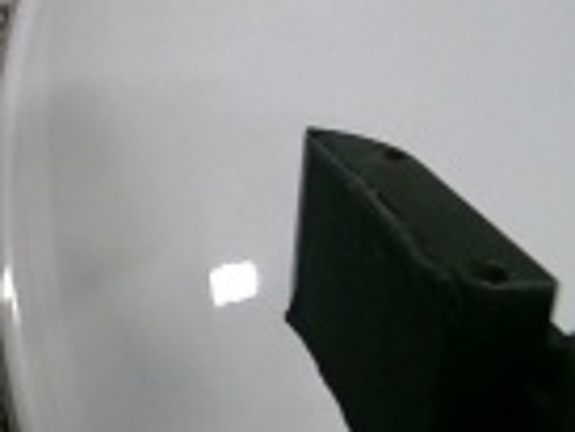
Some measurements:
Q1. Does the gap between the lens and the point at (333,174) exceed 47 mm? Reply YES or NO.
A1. YES

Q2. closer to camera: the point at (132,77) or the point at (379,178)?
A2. the point at (379,178)

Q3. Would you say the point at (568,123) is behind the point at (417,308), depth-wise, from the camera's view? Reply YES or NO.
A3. YES

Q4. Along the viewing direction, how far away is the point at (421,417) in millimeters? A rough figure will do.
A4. 75 mm

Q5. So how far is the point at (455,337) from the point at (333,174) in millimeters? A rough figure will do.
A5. 21 mm

